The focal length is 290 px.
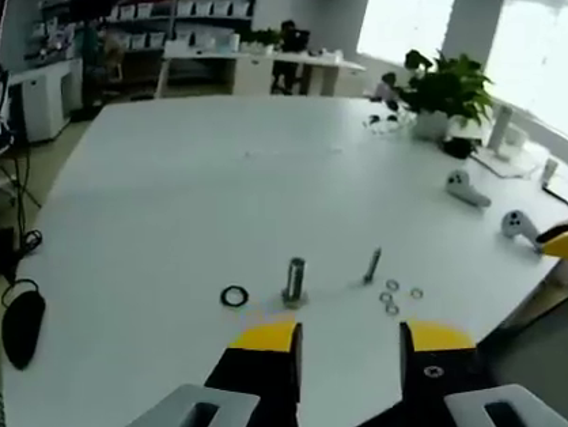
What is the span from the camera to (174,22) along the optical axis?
4.105 m

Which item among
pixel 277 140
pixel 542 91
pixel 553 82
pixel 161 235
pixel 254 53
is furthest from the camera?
pixel 254 53

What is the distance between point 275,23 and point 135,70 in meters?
2.740

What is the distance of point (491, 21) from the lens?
69.51 inches

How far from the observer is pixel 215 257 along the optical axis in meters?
0.405

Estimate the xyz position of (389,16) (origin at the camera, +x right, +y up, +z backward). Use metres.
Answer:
(1.380, 2.853, -3.258)

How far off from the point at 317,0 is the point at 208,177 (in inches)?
225.69

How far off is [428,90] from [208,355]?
3.300 feet

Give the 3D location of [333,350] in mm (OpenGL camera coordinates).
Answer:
(49, -155, -297)

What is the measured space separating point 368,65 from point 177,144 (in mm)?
4001

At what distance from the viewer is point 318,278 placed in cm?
38.8

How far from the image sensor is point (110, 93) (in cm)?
356.2

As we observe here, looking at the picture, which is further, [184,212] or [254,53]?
[254,53]

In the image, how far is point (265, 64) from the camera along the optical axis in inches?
110.53

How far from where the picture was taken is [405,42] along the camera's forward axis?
123.01 inches

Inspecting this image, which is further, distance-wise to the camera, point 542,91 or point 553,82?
point 542,91

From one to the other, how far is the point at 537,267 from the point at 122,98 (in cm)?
464.7

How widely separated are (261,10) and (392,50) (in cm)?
270.7

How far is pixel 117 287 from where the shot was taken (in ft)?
1.102

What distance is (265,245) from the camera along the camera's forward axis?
0.434 meters

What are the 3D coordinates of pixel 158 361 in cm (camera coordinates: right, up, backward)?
(-14.6, -15.9, -26.6)

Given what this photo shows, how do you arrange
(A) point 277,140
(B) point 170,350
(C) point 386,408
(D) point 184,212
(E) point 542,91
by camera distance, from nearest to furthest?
1. (C) point 386,408
2. (B) point 170,350
3. (D) point 184,212
4. (A) point 277,140
5. (E) point 542,91

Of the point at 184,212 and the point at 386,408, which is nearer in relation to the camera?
the point at 386,408
